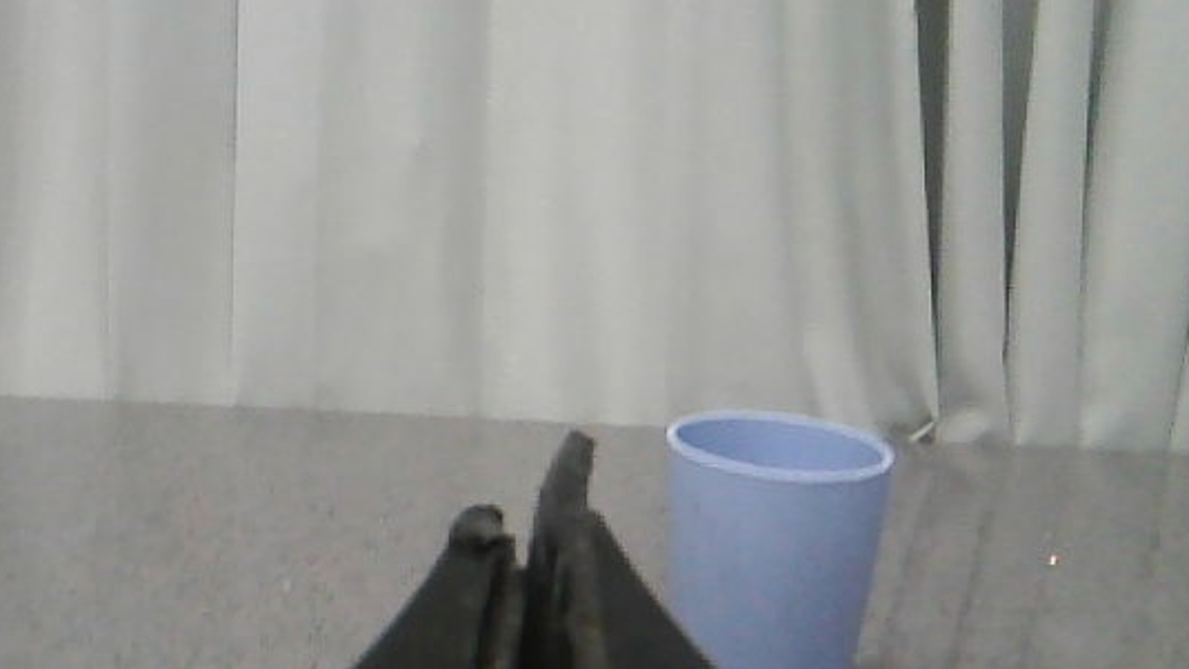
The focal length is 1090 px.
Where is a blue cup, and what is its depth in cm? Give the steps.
Pixel: (774, 492)
Opposite edges: (671, 559), (868, 592)
Apparent span = sqrt((868 - 671)^2 + (592 - 559)^2) = 200 px
Real span: about 6.7 cm
Distance = focal length * real span / apparent span = 1090 * 6.7 / 200 = 36.5 cm
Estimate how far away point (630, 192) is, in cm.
78.5
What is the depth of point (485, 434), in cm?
77.9
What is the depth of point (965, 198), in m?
0.780
